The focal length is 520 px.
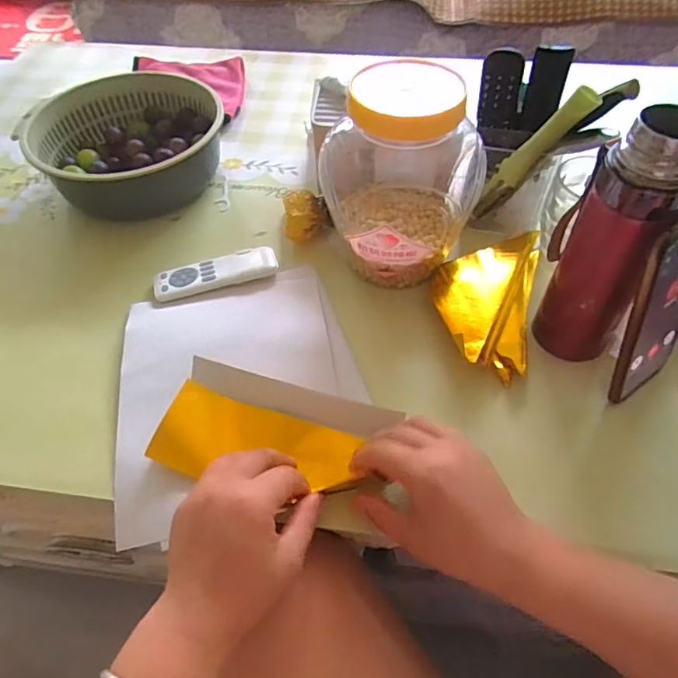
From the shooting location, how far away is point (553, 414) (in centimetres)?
45.7

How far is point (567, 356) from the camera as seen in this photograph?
0.48 meters

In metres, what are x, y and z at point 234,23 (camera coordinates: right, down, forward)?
(-0.251, -0.755, 1.254)

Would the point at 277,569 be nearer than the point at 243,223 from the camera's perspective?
Yes

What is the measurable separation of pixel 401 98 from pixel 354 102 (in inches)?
1.58

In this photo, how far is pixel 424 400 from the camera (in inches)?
18.41

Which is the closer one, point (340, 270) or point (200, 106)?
point (340, 270)

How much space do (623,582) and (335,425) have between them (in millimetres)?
223

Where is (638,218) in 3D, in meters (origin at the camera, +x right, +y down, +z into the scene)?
(0.211, -0.085, 0.369)

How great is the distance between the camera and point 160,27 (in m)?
1.28

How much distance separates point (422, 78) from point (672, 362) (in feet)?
1.12

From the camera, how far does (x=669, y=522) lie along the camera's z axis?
394mm

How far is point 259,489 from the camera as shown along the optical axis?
333mm

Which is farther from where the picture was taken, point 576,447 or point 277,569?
point 576,447

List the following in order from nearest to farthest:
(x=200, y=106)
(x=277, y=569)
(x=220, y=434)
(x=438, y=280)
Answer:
(x=277, y=569) < (x=220, y=434) < (x=438, y=280) < (x=200, y=106)

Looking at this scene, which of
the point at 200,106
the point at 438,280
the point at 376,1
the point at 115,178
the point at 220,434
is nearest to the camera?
the point at 220,434

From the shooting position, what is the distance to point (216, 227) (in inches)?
24.43

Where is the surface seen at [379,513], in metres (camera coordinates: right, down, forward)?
(0.028, 0.122, 0.365)

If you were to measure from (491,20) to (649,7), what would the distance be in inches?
13.25

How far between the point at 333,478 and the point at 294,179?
0.41 m

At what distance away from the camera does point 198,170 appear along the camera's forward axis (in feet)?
2.08

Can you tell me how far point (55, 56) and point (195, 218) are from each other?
0.53m

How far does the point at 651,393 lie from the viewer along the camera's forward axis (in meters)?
0.47
